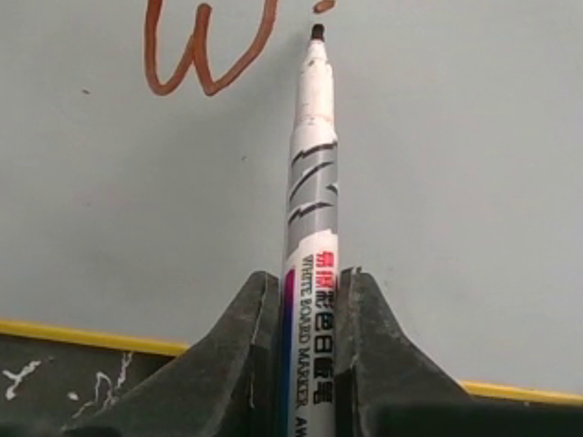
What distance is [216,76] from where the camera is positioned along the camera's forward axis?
0.205m

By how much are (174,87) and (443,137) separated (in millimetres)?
74

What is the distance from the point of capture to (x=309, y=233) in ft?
0.486

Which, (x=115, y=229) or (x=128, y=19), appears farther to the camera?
(x=115, y=229)

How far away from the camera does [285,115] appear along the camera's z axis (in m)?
0.214

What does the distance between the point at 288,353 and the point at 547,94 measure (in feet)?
0.387

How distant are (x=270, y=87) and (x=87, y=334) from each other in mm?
118

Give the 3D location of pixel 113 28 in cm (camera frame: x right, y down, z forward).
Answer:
(-4.3, -4.6, 19.6)

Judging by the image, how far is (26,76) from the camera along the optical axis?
0.206 metres

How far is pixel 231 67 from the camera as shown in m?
0.204

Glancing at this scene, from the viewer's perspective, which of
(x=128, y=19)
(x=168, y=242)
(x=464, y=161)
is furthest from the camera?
(x=168, y=242)

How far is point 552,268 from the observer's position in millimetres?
254

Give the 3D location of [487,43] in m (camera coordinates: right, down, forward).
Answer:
(0.050, -0.044, 0.197)

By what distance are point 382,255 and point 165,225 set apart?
67 millimetres

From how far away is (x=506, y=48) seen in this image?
0.649 feet

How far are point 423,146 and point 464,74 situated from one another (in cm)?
2.5

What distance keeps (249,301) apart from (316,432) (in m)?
0.022

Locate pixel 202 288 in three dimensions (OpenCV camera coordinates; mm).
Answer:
(-28, 22, 261)

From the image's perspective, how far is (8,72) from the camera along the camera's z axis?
20.6 centimetres

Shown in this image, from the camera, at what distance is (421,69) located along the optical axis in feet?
0.664

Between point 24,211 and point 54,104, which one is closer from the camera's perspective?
point 54,104

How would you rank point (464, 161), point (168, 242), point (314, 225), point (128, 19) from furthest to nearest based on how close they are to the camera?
point (168, 242) > point (464, 161) > point (128, 19) > point (314, 225)

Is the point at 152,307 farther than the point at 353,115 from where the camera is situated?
Yes
